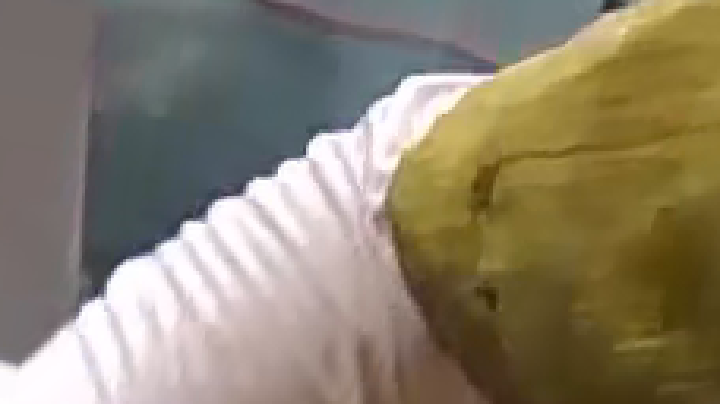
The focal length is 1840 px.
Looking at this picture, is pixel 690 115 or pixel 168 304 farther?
pixel 168 304

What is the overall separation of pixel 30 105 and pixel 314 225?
0.69m

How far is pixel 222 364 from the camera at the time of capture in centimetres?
39.3

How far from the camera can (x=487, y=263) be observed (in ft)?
1.23

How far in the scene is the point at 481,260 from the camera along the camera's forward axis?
37.6 centimetres

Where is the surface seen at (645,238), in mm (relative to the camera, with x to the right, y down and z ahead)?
(52, 7, 346)

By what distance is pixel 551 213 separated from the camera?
1.183ft

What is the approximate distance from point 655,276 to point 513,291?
0.03 m

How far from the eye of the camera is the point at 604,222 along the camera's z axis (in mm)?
352

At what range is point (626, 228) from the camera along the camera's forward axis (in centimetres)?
34.9

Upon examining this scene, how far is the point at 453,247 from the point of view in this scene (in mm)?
386

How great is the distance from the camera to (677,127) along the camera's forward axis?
0.34 metres

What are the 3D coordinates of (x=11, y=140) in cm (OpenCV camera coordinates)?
(-20.5, -3.7, 107.4)

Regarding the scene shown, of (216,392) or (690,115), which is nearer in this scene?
(690,115)

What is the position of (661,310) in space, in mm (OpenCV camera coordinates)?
(55, 20, 345)

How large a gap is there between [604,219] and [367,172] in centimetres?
7.4

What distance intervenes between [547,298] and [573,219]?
1.6cm

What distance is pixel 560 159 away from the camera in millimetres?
360

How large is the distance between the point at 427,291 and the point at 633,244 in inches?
2.13

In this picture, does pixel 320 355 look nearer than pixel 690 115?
No

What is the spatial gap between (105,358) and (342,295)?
0.05 m
